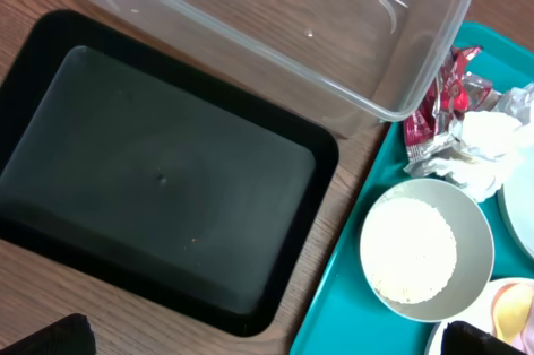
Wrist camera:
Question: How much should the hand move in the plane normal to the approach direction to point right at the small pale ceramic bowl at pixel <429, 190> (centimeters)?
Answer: right by 14.4cm, then down by 6.1cm

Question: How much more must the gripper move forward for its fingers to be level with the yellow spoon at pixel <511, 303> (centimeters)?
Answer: about 20.3cm

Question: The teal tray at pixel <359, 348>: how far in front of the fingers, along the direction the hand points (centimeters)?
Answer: about 17.5cm

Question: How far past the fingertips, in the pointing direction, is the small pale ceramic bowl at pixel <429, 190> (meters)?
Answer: about 0.231m

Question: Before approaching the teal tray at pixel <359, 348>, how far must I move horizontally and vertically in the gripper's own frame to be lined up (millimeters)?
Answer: right by 84mm, then down by 196mm

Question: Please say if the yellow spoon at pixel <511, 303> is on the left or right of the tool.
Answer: right

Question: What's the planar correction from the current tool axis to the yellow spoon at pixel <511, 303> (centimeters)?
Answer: right by 23.5cm, then down by 16.8cm

